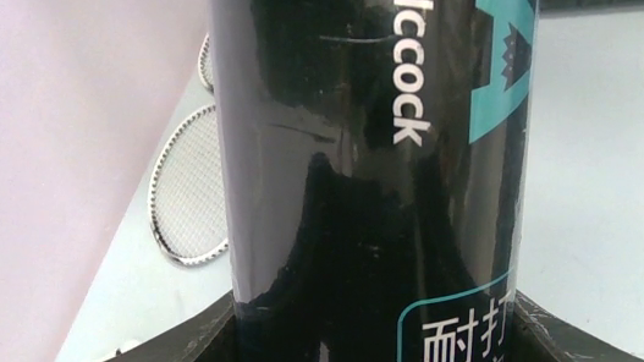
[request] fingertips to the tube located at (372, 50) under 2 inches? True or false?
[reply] false
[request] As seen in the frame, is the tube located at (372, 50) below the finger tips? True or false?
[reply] false
